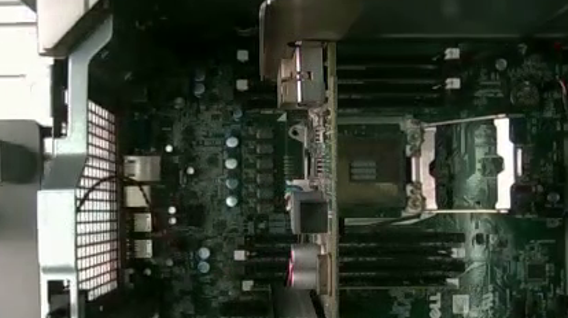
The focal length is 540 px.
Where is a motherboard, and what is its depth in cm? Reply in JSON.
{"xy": [446, 176], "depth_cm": 38.1}
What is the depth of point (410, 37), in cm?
37.7
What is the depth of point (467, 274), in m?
0.379
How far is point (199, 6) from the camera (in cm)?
30.6
